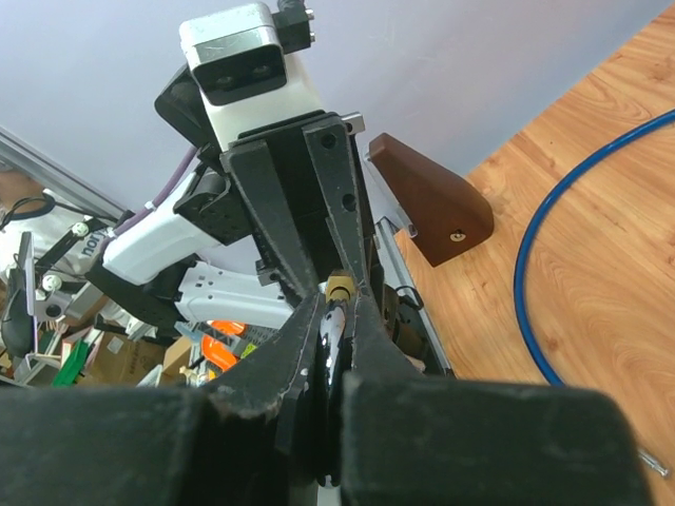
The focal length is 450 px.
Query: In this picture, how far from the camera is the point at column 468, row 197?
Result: 0.619 meters
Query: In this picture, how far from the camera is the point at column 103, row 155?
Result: 0.698 meters
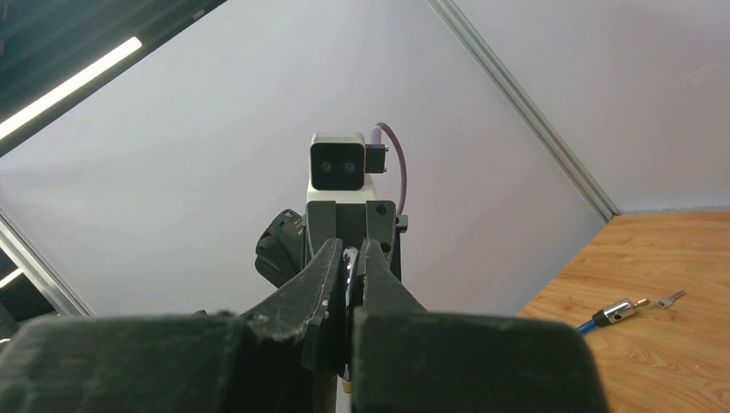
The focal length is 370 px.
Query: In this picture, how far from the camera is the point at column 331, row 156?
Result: 0.278 meters
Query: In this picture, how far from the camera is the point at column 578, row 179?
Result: 0.879 meters
